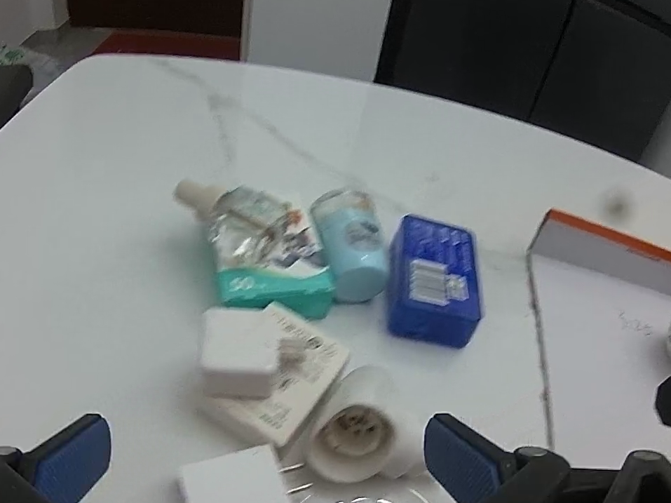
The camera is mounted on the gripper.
The white cube charger is the target. Which way does the white round plug have to move in the image to reach it, right or left?
Left.

which way does the white cube charger move in the image to get to the teal carton at (271, 278), up or down?
Up.

Vertically in the image, from the white cube charger to the white round plug: up or down?
Down.

Is the light blue bottle positioned on the right or on the left of the white cube charger, as seen in the image?
Right.

